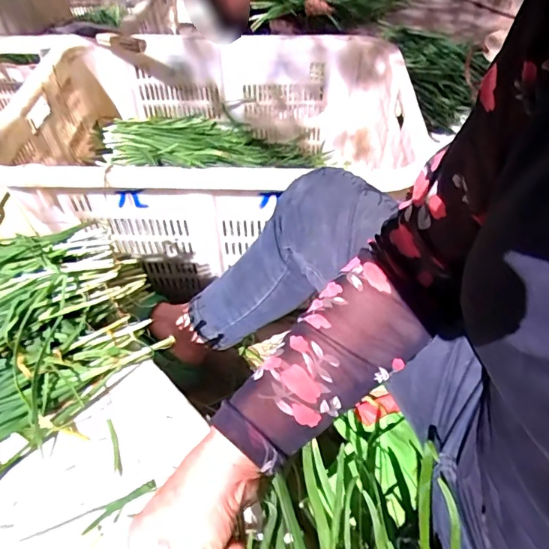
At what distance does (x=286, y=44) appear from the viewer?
95.8cm

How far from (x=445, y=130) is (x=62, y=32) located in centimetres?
102.6

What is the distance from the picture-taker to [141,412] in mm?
574

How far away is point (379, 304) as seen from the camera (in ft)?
1.14

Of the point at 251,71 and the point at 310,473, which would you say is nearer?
the point at 310,473

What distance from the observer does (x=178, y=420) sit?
0.57 meters

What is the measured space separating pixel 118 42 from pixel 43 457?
2.395 ft

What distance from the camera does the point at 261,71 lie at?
100.5 centimetres

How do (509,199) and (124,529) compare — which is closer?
(509,199)

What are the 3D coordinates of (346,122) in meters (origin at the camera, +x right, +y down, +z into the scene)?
(0.164, -0.344, 1.090)

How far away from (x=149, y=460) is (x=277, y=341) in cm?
40.3

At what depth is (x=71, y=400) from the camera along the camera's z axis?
564 millimetres

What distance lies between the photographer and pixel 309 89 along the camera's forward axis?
105.3 cm

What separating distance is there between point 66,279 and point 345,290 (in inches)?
14.26

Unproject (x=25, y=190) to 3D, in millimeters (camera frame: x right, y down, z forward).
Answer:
(-357, -120, 691)

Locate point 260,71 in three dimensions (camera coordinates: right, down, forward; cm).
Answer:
(-2.9, -42.4, 100.6)

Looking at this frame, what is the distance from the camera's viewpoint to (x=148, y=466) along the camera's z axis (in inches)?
20.81

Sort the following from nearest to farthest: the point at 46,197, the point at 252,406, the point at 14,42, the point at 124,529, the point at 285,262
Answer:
the point at 252,406, the point at 124,529, the point at 285,262, the point at 46,197, the point at 14,42

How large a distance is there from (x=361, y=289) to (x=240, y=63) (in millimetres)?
796

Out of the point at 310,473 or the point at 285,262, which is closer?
the point at 310,473

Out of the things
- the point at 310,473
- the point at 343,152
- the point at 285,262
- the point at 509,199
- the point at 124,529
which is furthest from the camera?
the point at 343,152

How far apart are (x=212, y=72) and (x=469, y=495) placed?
3.066ft

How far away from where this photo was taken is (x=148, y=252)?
80.5cm
